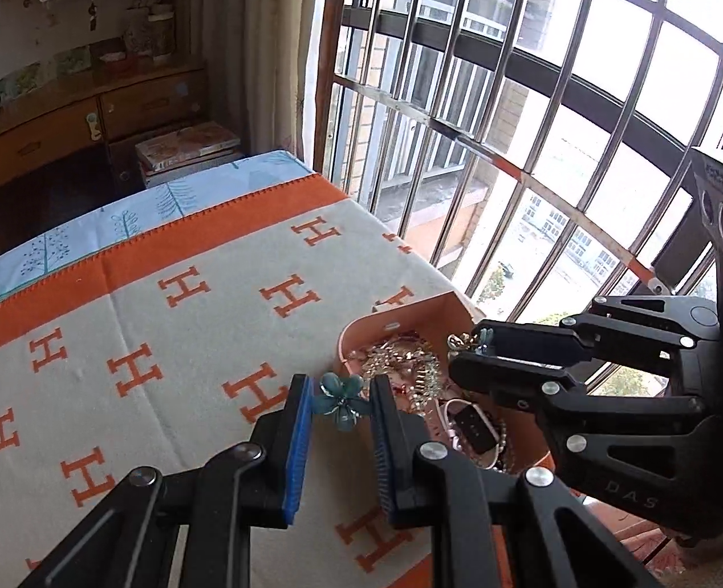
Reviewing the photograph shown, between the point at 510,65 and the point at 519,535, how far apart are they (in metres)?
0.671

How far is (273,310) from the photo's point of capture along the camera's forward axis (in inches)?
13.52

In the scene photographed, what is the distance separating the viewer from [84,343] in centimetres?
27.0

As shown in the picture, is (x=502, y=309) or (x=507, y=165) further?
(x=502, y=309)

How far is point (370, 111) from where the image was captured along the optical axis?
85.8 cm

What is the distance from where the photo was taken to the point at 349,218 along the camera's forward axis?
1.519 feet

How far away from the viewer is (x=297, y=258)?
0.397 meters

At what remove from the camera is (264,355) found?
1.011 feet

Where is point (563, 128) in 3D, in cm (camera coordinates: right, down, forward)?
(34.5, -27.4, 47.1)

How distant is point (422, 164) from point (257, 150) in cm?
39.6

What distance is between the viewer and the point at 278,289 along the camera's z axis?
1.188 feet

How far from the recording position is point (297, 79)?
2.008 feet

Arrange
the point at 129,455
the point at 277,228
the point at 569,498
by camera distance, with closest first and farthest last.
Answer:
the point at 569,498, the point at 129,455, the point at 277,228

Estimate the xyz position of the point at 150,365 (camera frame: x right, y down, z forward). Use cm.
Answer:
(-19.2, 6.7, 27.5)

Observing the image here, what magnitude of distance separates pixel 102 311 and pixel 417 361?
0.328m

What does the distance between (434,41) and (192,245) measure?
625mm

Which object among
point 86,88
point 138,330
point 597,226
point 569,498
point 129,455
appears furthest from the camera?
point 86,88

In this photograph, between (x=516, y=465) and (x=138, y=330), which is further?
(x=138, y=330)

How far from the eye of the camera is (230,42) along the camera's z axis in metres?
0.725

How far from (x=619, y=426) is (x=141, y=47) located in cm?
152.8

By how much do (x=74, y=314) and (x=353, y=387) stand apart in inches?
13.63

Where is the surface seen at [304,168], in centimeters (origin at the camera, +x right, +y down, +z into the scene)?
(-9.1, -20.5, 54.2)

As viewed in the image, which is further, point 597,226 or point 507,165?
point 507,165
